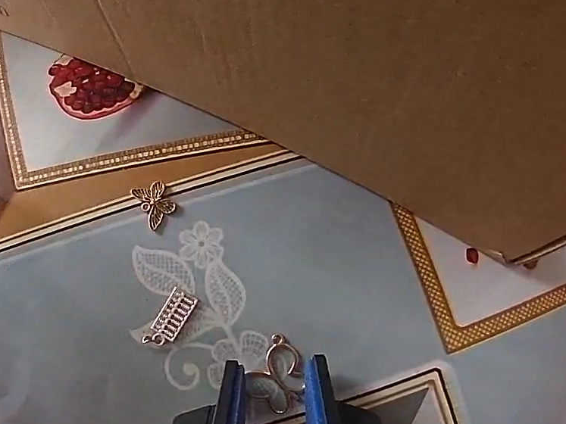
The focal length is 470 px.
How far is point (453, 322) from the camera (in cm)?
13.0
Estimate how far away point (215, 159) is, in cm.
14.4
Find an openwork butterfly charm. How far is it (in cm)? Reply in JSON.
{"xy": [156, 204], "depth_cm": 13.9}
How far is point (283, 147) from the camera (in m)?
0.144
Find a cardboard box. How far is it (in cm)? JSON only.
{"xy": [417, 13], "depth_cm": 6.4}
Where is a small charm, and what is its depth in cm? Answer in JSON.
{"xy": [177, 310], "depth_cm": 13.3}
